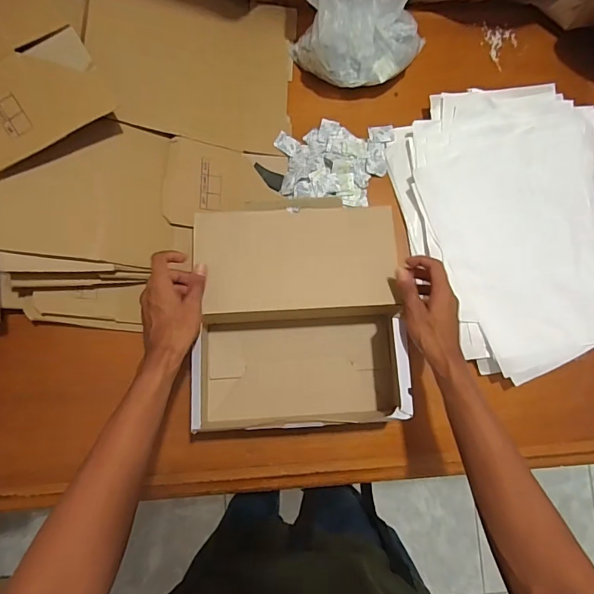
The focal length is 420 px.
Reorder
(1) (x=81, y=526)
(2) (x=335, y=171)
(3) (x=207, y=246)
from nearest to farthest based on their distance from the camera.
(1) (x=81, y=526), (3) (x=207, y=246), (2) (x=335, y=171)

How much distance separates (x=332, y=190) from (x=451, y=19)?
389mm

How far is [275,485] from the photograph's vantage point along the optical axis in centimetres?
62.4

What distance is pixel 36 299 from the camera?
61.6 cm

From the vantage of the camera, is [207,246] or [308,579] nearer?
[308,579]

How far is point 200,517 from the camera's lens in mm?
1335

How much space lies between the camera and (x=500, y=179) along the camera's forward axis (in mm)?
670

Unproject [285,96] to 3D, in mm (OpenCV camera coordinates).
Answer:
(-19, -337, 700)

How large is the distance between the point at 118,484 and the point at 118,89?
52.4 centimetres

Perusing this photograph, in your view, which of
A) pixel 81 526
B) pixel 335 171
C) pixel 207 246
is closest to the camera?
pixel 81 526

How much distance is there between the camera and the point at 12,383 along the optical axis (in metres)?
0.65

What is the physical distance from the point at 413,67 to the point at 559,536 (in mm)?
698

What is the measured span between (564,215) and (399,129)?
30.1cm

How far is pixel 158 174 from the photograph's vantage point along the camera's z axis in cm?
62.4

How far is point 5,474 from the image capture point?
2.073ft

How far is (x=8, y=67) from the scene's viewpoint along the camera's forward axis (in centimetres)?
54.5

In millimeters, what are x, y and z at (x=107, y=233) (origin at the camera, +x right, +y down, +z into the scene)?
(-272, -92, 606)

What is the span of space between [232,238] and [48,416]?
40.6cm

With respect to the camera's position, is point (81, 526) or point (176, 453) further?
point (176, 453)

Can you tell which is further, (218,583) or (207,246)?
(207,246)

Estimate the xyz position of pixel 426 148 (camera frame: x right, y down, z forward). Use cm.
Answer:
(20.6, -23.5, 65.4)

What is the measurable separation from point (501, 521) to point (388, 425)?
0.25 m

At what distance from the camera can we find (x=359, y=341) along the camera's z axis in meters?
0.65
